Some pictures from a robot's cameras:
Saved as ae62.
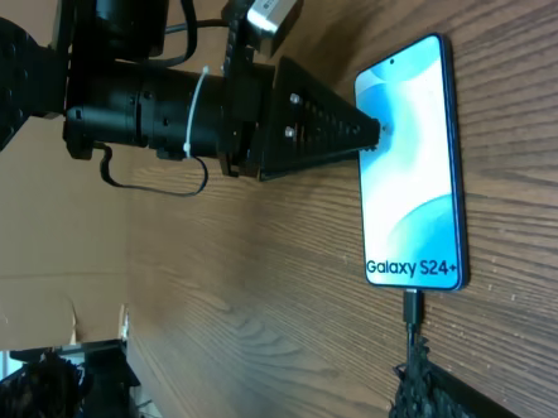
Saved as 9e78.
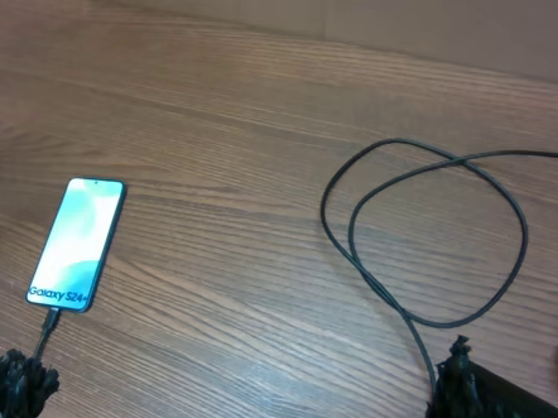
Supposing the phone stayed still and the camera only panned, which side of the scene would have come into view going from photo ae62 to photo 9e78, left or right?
Right.

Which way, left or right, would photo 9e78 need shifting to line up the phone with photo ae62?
Right.

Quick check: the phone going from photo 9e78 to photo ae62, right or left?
Right.

